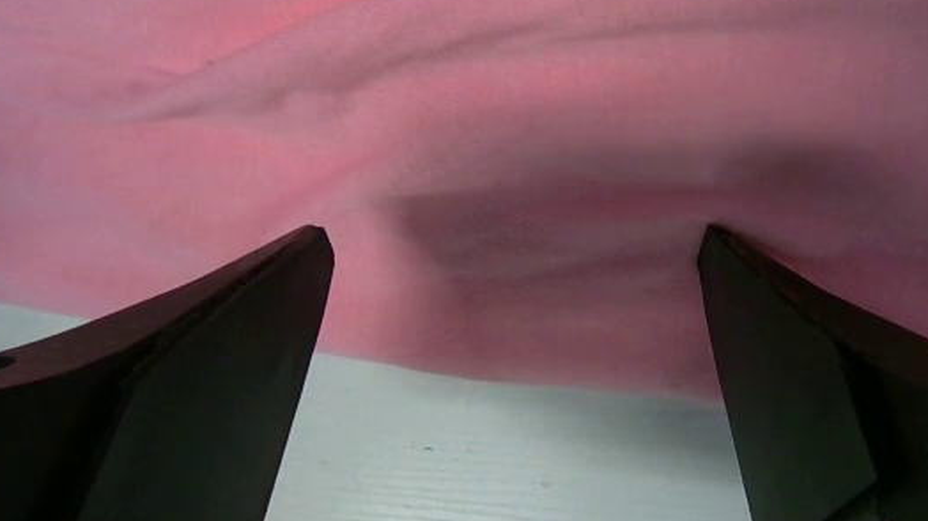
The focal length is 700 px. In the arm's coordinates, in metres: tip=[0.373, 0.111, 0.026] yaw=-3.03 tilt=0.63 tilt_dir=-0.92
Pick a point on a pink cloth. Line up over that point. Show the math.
Pink cloth: pixel (510, 7)
Going straight down, the gripper lands at: (538, 220)
Gap right in the picture: about -0.006 m
Gap up in the picture: about 0.048 m
Picture right, in the arm's axes = (cos(yaw), sin(yaw)) = (cos(-3.03), sin(-3.03)) = (-0.994, -0.111)
Picture up, in the arm's axes = (-sin(yaw), cos(yaw)) = (0.111, -0.994)
Move = gap right * picture right + gap up * picture up = -0.006 * (-0.994, -0.111) + 0.048 * (0.111, -0.994) = (0.011, -0.047) m
Target = tip + move = (0.373, 0.111) + (0.011, -0.047) = (0.384, 0.064) m
Distance to move = sqrt(0.011^2 + (-0.047)^2) = 0.048 m
Lined up to begin with (within 0.02 m)? 0.048 >= 0.02, so no
